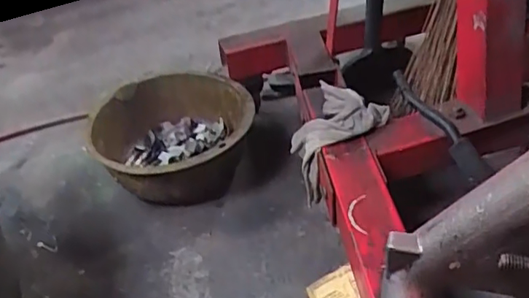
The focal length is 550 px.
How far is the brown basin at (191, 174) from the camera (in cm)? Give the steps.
Edges: (86, 130), (249, 130)
Real size ≈ 33.5 cm
Size in the image = 249 - 86 = 163 px
Distance from the camera = focal length · real size / size in the image = 550 · 33.5 / 163 = 113.0 cm
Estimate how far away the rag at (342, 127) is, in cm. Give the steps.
Edges: (361, 95), (308, 204)
Real size ≈ 20.3 cm
Size in the image = √((361 - 308)² + (204 - 95)²) = 121 px
Distance from the camera = focal length · real size / size in the image = 550 · 20.3 / 121 = 92.3 cm
